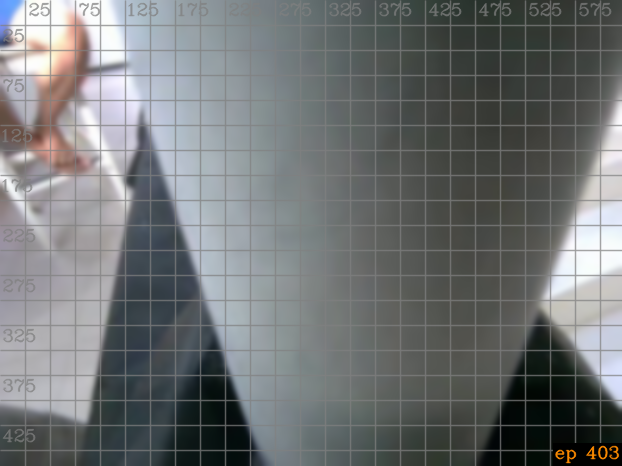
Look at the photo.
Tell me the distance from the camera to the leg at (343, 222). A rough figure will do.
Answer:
2 in.
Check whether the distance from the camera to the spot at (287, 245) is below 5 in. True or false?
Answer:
True.
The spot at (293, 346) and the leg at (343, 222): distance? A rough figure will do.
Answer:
1 in.
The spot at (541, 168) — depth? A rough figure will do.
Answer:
2 in.
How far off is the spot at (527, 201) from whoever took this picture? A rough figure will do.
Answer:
2 in.
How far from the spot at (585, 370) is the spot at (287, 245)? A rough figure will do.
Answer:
2 in.
